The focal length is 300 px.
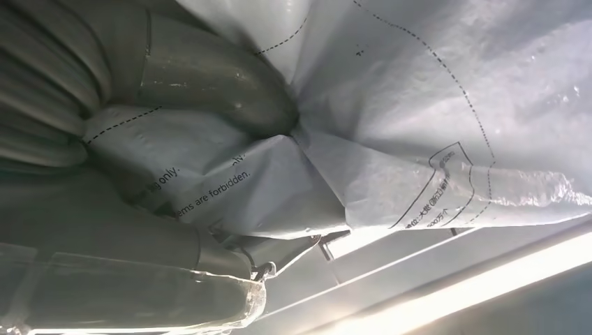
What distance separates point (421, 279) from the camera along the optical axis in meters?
2.215

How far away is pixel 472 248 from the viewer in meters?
2.178

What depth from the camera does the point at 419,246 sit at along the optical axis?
2202 mm

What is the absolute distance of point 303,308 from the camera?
7.356 ft

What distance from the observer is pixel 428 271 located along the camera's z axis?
2.206 m

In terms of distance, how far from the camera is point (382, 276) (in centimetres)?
222.2

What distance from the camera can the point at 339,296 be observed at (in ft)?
7.344

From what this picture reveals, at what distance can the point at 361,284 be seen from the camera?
2233mm
